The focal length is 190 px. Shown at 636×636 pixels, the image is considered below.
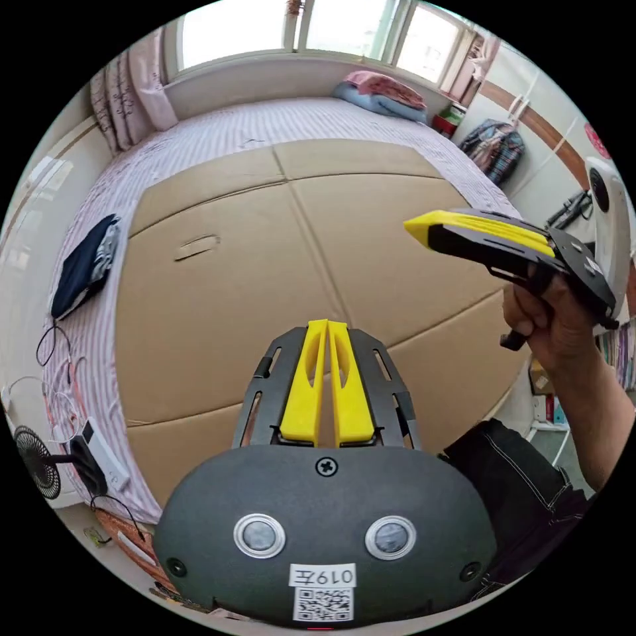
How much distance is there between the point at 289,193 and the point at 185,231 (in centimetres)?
29.3

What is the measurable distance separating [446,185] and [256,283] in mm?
863

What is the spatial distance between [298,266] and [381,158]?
637mm

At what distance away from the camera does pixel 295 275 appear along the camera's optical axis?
1.191 feet

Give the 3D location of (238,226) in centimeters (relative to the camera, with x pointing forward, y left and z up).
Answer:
(38.7, 19.7, 22.9)

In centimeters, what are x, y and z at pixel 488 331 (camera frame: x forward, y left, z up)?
(38.3, -45.5, -2.5)

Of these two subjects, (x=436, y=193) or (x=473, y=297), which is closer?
(x=473, y=297)

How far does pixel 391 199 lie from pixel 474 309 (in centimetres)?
39.6

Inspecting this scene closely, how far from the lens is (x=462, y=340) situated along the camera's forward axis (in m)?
0.361

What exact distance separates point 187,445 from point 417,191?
0.941m

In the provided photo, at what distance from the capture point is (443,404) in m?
0.314

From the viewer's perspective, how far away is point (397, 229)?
0.431 meters

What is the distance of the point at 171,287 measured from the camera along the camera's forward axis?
0.328m

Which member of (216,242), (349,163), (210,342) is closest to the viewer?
(210,342)

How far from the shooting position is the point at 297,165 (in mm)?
477

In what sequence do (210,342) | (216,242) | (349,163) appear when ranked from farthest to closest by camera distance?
(349,163) > (216,242) > (210,342)

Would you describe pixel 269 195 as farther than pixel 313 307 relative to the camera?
Yes

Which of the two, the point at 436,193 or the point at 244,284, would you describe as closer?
the point at 244,284

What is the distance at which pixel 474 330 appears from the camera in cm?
37.6

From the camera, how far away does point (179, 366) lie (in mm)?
287

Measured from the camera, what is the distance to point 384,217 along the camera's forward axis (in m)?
0.440

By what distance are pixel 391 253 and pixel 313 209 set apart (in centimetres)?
22.3

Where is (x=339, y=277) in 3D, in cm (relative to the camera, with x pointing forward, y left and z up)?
(37.1, -3.8, 9.0)
